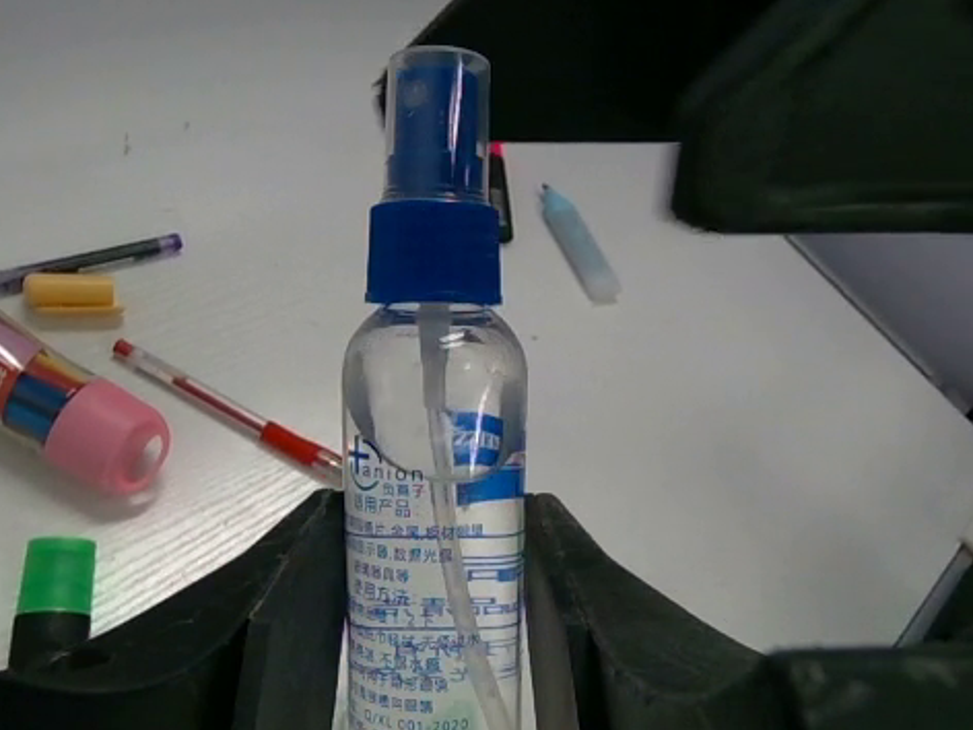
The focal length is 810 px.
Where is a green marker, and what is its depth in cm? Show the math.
Location: (52, 623)
Edge pixels: (19, 602), (89, 608)
Size in the image = √((89 − 19)² + (608 − 602)²) = 70 px
True size ≈ 2.5 cm
Distance from the camera = focal length × true size ÷ size in the image = 810 × 2.5 ÷ 70 = 28.9 cm
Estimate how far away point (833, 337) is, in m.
0.628
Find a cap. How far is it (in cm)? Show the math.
Location: (106, 438)
Edge pixels: (62, 411), (159, 467)
Size in the image = √((159 − 62)² + (467 − 411)²) = 112 px
True size ≈ 4.5 cm
Distance from the camera = focal length × true size ÷ size in the image = 810 × 4.5 ÷ 112 = 32.5 cm
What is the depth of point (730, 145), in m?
0.079
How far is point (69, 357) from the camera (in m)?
0.383
